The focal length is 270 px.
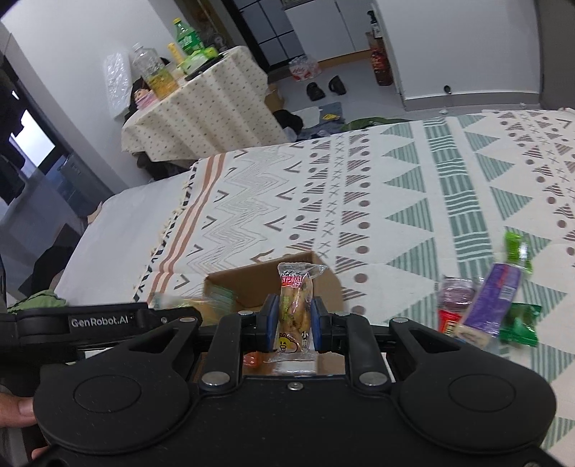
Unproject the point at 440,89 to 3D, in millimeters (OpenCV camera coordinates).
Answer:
(812, -821, 1174)

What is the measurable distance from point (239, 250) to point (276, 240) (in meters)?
0.076

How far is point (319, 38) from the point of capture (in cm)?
202.6

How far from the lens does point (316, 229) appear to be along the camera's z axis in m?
0.450

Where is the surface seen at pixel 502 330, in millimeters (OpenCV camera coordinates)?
(221, 100, 208)

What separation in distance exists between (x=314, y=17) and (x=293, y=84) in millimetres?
727

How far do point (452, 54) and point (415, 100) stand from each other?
369 mm

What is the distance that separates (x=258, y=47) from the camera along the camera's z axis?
8.580ft

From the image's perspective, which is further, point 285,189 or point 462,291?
point 285,189

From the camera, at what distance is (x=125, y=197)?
968mm

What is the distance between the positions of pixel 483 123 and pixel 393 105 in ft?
3.825

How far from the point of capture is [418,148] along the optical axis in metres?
0.467

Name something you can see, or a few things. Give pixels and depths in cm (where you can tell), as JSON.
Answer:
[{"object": "clear pastry", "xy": [295, 305]}, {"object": "purple packet", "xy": [492, 305], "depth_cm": 21.4}]

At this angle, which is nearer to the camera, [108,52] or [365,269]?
[365,269]

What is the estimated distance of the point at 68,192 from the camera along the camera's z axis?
1.838 metres

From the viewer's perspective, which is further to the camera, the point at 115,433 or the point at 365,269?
the point at 365,269

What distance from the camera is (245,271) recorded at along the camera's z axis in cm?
31.8

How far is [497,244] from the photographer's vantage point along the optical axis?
0.286 meters
